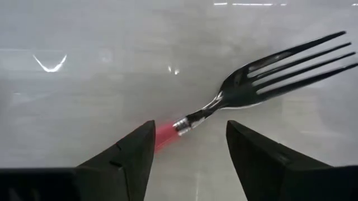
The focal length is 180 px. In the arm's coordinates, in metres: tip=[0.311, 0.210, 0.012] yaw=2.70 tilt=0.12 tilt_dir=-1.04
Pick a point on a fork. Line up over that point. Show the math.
Fork: pixel (240, 91)
Spot straight below the gripper: (195, 115)
Gap right in the picture ≈ 0.030 m
Gap up in the picture ≈ 0.018 m
Picture right, in the arm's axes = (cos(yaw), sin(yaw)) = (cos(2.70), sin(2.70)) = (-0.904, 0.427)
Picture up, in the arm's axes = (-sin(yaw), cos(yaw)) = (-0.427, -0.904)
Move = gap right * picture right + gap up * picture up = 0.030 * (-0.904, 0.427) + 0.018 * (-0.427, -0.904) = (-0.035, -0.003) m
New position = tip + move = (0.311, 0.210) + (-0.035, -0.003) = (0.276, 0.207) m
Distance to move = sqrt((-0.035)^2 + (-0.003)^2) = 0.035 m
Lined up already (within 0.02 m)? 0.035 >= 0.02, so no
